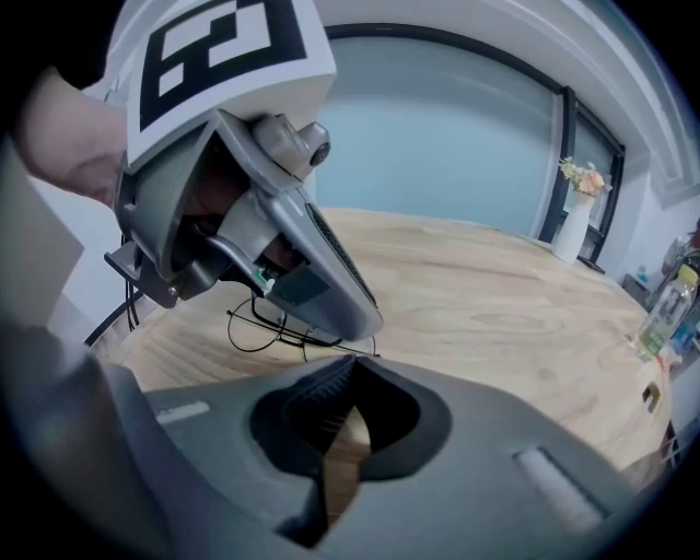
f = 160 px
- Which has the larger distance to the camera, the point at [443, 356] or the point at [451, 170]?
- The point at [451, 170] is further.
- Who is nearer to the camera, the point at [348, 175] or the point at [337, 350]?
- Should be the point at [337, 350].
- Please compare the point at [206, 334] and the point at [476, 140] and say which is nearer to the camera.
- Closer: the point at [206, 334]
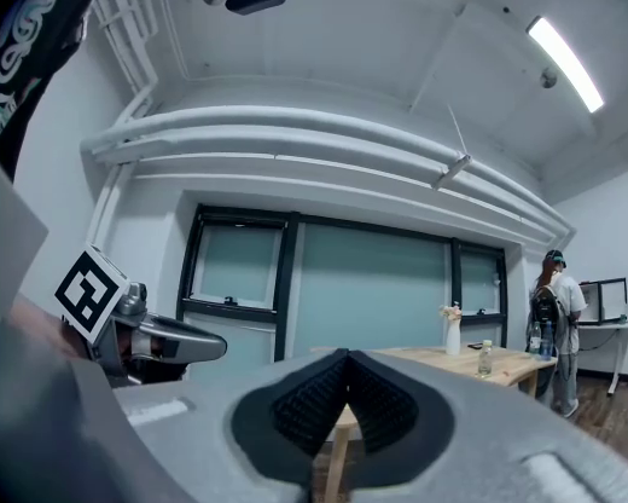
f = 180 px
- Which has the larger distance to the camera, the point at [389, 269] or the point at [225, 196]?
- The point at [389, 269] is further.
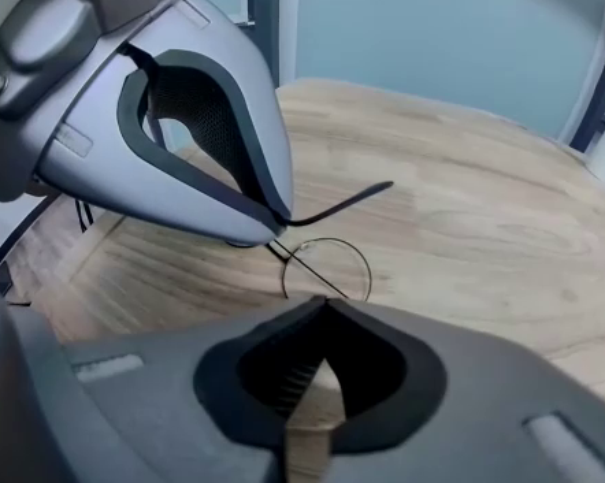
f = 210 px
- Which has the larger distance to the camera, the point at [319, 14] or the point at [382, 163]?
- The point at [319, 14] is further.
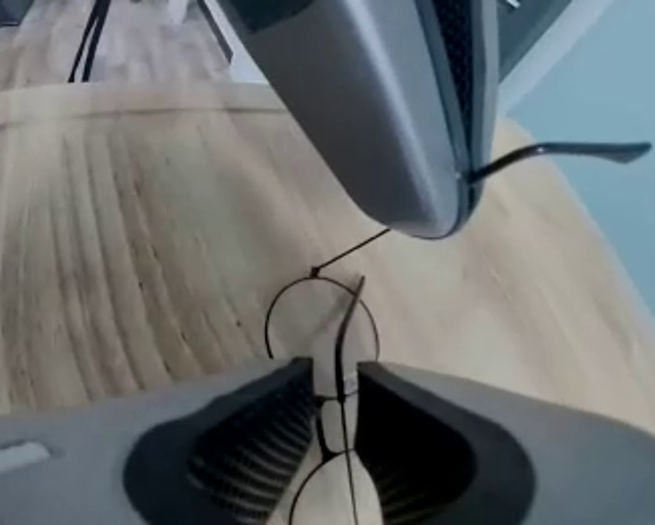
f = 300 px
- Which has the larger distance to the camera, the point at [597, 292] or the point at [459, 59]?
- The point at [597, 292] is further.
